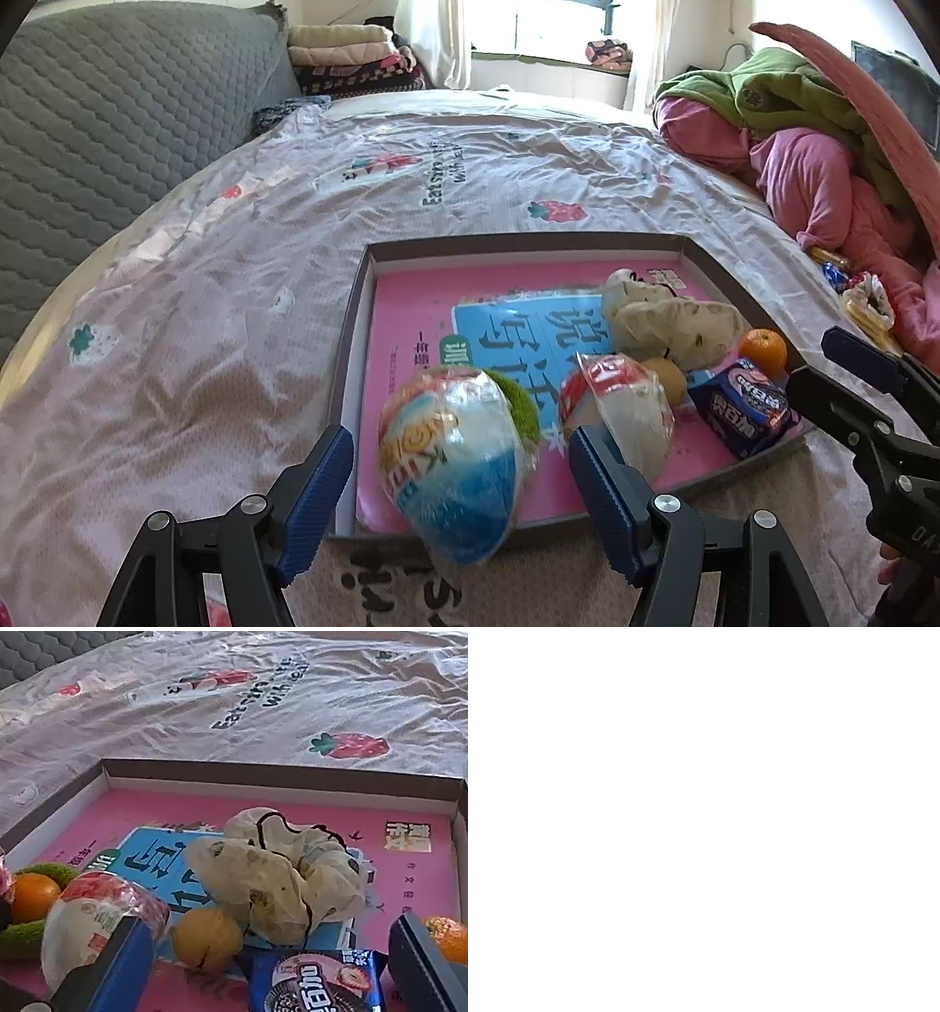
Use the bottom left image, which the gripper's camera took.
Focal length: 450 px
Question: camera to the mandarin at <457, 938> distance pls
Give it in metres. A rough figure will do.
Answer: Approximately 0.16 metres

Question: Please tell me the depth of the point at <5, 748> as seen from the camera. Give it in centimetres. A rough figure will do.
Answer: Approximately 49 centimetres

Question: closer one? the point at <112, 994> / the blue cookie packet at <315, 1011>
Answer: The point at <112, 994>

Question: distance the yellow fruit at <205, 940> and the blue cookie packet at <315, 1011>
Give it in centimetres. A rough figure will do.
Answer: Approximately 6 centimetres

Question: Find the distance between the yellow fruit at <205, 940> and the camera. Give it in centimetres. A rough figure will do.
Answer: Approximately 20 centimetres

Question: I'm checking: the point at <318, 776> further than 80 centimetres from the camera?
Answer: Nope

